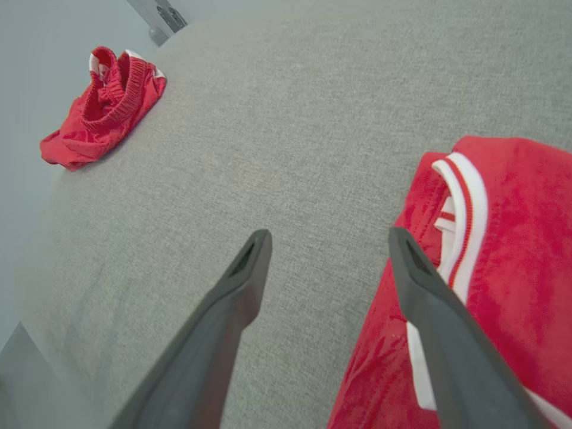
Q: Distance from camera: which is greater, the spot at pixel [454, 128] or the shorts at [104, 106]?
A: The shorts at [104, 106]
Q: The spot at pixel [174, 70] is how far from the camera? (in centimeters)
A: 39.9 cm
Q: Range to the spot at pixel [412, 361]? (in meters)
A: 0.122 m
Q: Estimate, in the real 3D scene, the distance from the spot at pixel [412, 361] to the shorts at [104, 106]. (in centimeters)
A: 41.5 cm
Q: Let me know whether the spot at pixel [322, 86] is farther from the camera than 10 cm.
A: Yes
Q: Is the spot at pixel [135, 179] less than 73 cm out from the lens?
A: Yes
